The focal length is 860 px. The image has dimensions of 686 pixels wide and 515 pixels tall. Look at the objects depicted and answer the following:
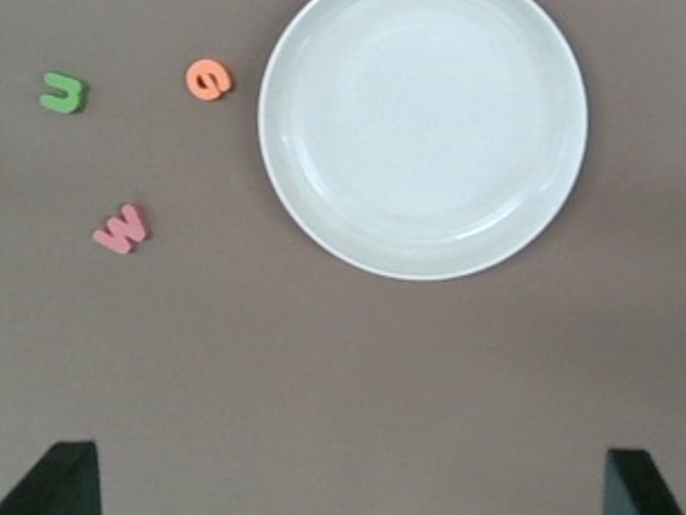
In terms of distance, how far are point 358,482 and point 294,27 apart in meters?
0.32

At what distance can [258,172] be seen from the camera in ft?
1.85

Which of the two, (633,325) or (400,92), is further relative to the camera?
(633,325)

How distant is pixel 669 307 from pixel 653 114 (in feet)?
0.43

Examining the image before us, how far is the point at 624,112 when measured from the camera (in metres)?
0.52

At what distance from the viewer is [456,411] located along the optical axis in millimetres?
604

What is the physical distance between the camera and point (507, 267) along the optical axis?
56.3 centimetres

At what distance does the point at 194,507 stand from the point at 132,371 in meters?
0.11

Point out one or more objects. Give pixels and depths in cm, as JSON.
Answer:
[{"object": "beige plate", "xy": [422, 118], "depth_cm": 53.2}]

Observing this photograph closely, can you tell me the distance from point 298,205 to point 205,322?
117 mm

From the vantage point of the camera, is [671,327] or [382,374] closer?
[671,327]

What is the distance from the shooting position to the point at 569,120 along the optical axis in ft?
1.67

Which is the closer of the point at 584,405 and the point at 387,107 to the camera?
the point at 387,107

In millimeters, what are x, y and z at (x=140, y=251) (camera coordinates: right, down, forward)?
(-134, -5, 593)

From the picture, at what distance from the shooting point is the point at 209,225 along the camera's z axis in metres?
0.58

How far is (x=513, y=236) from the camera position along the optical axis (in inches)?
21.22

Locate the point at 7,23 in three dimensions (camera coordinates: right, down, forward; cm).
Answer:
(-21.3, -15.0, 55.0)

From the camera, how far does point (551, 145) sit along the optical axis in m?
0.52
